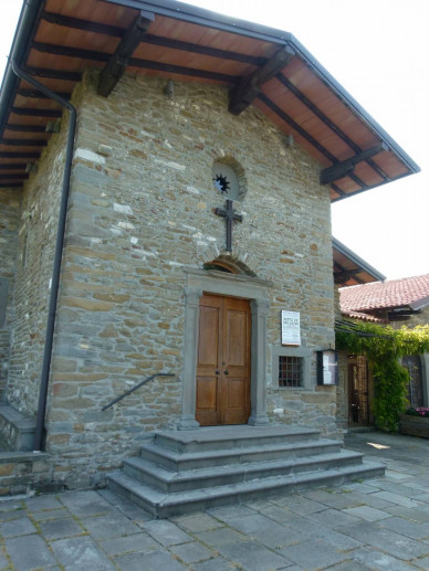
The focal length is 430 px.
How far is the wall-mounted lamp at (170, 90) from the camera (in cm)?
647.7
